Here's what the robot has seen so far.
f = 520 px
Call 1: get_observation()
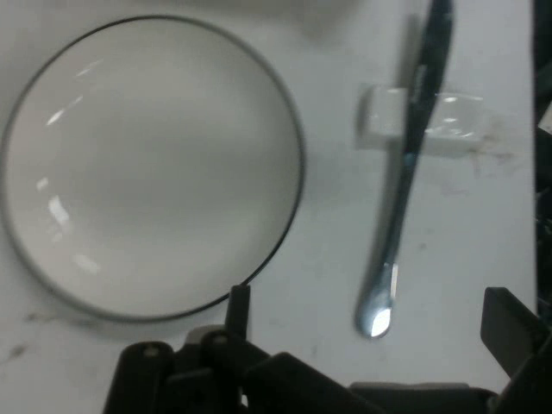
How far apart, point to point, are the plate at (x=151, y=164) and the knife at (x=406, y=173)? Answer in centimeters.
16 cm
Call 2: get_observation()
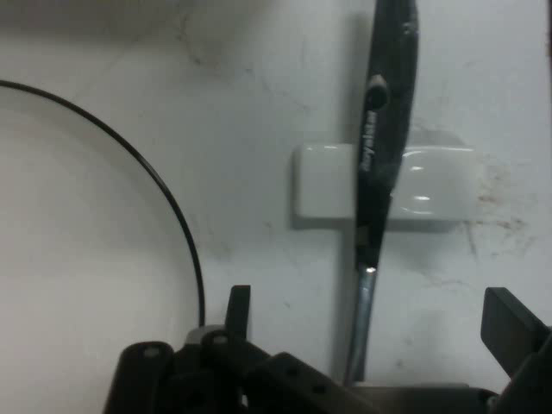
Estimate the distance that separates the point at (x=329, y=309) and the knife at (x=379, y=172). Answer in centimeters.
7 cm
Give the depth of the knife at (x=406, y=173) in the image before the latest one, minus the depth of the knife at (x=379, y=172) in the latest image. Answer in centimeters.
13 cm
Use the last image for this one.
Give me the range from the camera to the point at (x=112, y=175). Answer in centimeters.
23 cm
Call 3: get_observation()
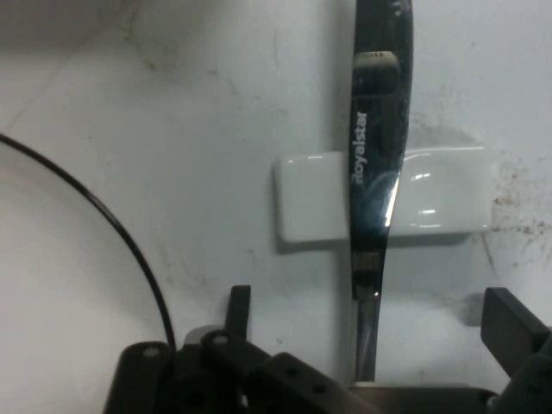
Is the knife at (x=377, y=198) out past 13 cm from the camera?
Yes
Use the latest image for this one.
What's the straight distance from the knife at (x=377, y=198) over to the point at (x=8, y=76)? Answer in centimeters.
14 cm
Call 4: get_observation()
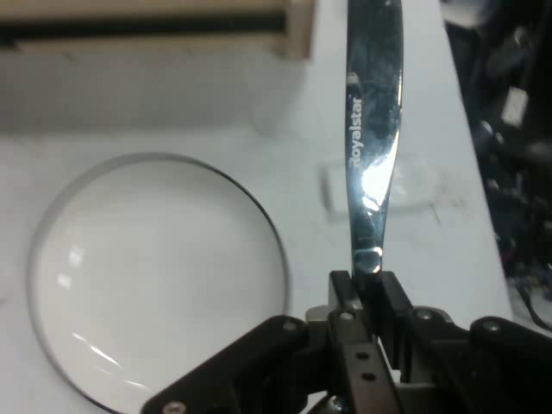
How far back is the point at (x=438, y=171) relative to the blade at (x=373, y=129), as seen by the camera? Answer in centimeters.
21 cm
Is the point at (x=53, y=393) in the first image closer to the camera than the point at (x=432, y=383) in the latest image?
No
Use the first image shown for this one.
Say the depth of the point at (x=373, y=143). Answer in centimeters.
34 cm
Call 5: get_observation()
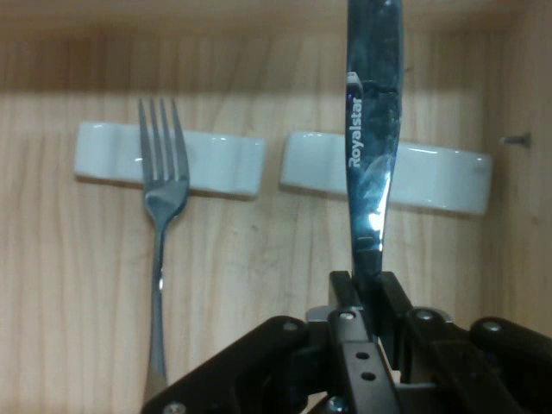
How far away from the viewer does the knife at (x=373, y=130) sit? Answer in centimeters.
17 cm
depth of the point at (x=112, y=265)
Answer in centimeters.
32 cm
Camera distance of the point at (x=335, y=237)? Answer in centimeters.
31 cm
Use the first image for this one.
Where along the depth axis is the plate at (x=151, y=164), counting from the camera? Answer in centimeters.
33 cm
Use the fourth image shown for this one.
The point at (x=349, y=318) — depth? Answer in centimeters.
14 cm
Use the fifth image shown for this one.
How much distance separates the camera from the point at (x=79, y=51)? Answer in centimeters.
33 cm
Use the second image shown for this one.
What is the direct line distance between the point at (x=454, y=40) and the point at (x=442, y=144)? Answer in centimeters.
4 cm
